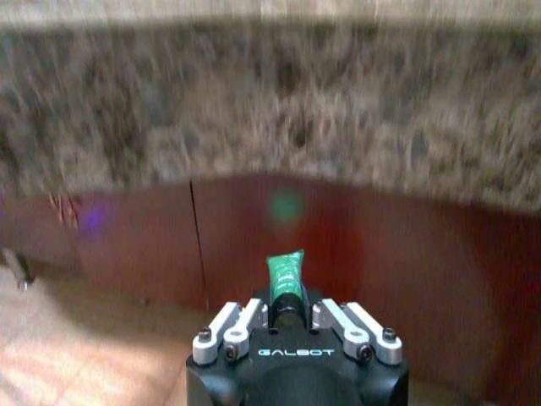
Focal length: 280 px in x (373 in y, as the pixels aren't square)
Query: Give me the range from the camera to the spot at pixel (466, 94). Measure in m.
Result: 0.36 meters.
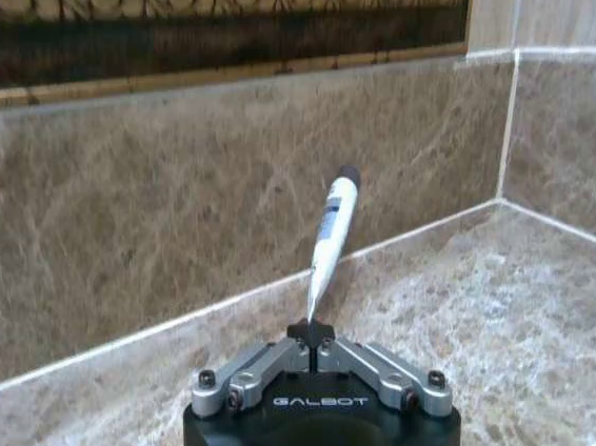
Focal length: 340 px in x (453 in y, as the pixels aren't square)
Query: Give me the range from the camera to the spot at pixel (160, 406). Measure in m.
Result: 0.19 meters.
